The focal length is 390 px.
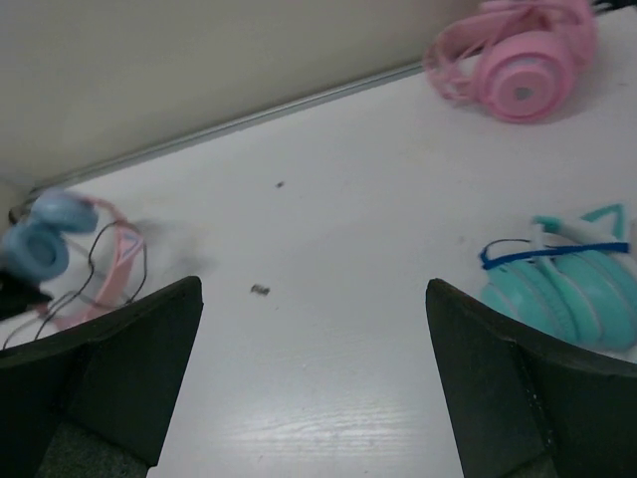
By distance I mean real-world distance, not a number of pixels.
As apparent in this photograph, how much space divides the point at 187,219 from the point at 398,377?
1.351ft

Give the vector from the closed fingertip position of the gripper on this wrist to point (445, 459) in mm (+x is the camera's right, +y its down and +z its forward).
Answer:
(115, 187, 208)

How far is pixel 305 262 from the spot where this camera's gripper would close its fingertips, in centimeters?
36.3

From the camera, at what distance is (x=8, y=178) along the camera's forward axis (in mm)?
853

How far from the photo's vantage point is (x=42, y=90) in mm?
662

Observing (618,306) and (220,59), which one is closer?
(618,306)

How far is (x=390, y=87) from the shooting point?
61.0 cm

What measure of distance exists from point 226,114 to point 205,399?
0.494 m

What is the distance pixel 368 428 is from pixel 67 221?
1.591 ft

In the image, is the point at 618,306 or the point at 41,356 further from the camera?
the point at 618,306

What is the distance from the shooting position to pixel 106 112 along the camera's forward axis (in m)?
0.708

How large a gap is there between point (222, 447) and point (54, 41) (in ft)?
2.054

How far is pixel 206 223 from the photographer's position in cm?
60.8

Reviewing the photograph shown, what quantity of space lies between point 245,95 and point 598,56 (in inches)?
20.84

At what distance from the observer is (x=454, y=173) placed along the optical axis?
1.627 ft

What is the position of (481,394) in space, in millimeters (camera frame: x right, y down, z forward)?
(38, 39, 96)

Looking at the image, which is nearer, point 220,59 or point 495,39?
point 495,39

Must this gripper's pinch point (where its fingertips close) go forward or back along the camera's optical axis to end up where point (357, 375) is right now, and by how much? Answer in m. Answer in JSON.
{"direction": "forward", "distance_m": 0.271}

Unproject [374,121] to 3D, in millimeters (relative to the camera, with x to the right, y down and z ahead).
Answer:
(71, -171, 585)

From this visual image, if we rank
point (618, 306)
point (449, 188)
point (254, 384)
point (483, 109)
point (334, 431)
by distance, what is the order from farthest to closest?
1. point (483, 109)
2. point (449, 188)
3. point (254, 384)
4. point (334, 431)
5. point (618, 306)

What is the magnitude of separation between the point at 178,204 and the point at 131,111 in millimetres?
213

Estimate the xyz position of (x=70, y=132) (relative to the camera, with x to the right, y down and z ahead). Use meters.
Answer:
(-0.499, -0.200, 0.750)

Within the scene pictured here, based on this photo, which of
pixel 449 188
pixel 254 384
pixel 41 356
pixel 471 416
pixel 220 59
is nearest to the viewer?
pixel 41 356

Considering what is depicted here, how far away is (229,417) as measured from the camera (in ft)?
1.471

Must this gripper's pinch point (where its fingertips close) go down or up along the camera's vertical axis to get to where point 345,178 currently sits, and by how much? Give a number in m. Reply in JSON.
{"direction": "up", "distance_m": 0.100}

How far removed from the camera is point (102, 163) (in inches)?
31.68

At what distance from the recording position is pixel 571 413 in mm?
60
